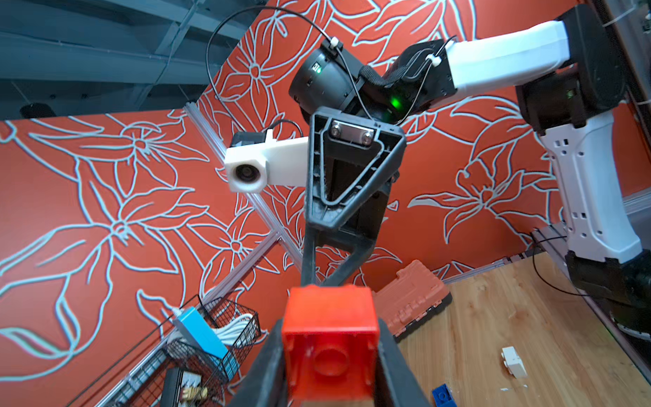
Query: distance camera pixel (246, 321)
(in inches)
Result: 21.5 in
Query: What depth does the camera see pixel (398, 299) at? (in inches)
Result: 27.5 in
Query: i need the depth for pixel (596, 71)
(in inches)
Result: 10.9 in
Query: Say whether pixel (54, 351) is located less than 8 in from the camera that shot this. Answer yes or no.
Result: No
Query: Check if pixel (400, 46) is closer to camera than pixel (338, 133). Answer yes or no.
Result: No
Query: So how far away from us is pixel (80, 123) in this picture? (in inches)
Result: 22.5 in
